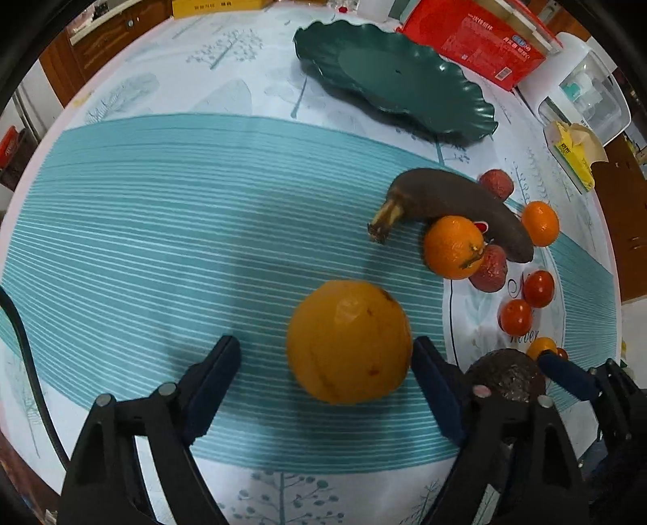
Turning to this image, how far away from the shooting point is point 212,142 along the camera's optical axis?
0.142 m

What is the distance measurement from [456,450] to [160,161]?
11.35 inches

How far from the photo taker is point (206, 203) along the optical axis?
0.433 ft

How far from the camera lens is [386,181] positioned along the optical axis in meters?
0.159

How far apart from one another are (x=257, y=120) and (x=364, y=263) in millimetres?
129

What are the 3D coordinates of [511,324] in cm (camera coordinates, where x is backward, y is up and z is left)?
(-13.6, -3.6, -13.4)

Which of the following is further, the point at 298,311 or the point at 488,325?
the point at 488,325

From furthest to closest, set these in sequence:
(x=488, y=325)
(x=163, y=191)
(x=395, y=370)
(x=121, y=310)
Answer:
1. (x=488, y=325)
2. (x=163, y=191)
3. (x=121, y=310)
4. (x=395, y=370)

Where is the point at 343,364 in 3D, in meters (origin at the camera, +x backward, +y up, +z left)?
(-0.080, -0.031, -0.007)

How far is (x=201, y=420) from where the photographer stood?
0.066 meters

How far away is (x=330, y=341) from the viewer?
8.2 centimetres

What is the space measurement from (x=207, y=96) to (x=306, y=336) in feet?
0.671

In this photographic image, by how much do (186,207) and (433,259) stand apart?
14.7cm

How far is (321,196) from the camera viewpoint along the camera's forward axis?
0.146m

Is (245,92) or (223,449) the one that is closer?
(223,449)

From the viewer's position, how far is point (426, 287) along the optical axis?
14.5 cm

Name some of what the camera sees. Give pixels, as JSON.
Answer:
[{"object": "teal striped band", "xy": [161, 210]}]

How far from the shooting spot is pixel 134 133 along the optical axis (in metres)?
0.134
